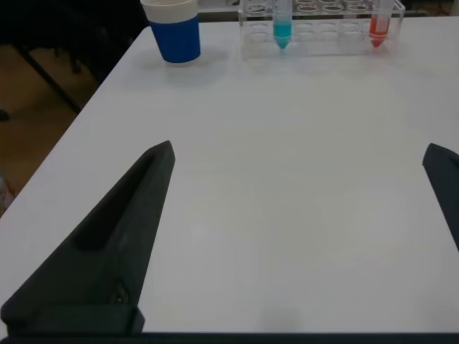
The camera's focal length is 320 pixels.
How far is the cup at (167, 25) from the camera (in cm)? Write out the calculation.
Real size ≈ 6.5 cm
Opposite edges: (151, 27), (198, 24)
Size in pixels = sqrt((198 - 151)^2 + (27 - 24)^2) = 47 px
Depth = focal length * real size / size in pixels = 320 * 6.5 / 47 = 44.3 cm
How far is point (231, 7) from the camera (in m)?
1.995
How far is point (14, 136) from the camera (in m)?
1.555
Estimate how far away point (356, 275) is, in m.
0.235
